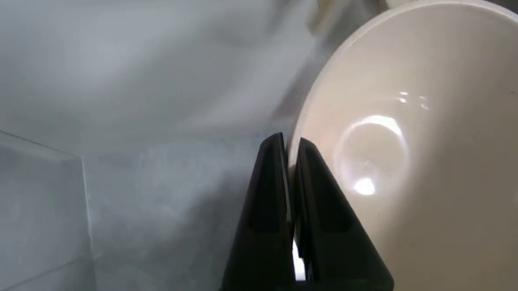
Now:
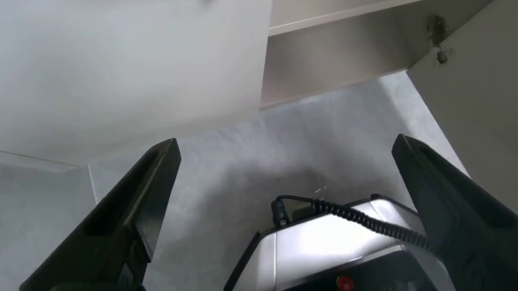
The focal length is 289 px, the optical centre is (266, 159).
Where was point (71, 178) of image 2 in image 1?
[65, 169]
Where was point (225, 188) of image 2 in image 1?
[218, 194]
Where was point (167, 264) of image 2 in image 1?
[154, 264]
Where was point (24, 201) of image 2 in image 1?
[22, 190]
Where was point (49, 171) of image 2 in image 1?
[47, 161]
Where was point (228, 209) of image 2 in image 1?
[220, 214]
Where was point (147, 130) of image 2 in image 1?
[158, 132]
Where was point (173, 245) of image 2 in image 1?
[161, 246]
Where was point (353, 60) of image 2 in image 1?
hidden
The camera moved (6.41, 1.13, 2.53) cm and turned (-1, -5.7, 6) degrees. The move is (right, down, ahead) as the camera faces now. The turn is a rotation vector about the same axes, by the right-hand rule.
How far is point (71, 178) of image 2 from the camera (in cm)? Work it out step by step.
Match in image 1: (65, 169)
Lens distortion: small
With the camera's turn undone = (65, 169) rotated by (1, 5.7, -6) degrees = (107, 182)
Shift in x = 107 - 71 = 36 px
Pixels from centre = 107 - 266 = -159 px
Depth = (focal length * move right - pixels from centre * move ahead) / shift = (289 * 6.41 - (-159) * 2.53) / 36 = (1852.49 - (-402.27)) / 36 = 2254.76 / 36 = 62.6 cm
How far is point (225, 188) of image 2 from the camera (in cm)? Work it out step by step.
Match in image 1: (218, 194)
Lens distortion: small
With the camera's turn undone = (218, 194) rotated by (1, 5.7, -6) degrees = (251, 192)
Shift in x = 251 - 225 = 26 px
Pixels from centre = 251 - 266 = -15 px
Depth = (focal length * move right - pixels from centre * move ahead) / shift = (289 * 6.41 - (-15) * 2.53) / 26 = (1852.49 - (-37.95)) / 26 = 1890.44 / 26 = 72.7 cm
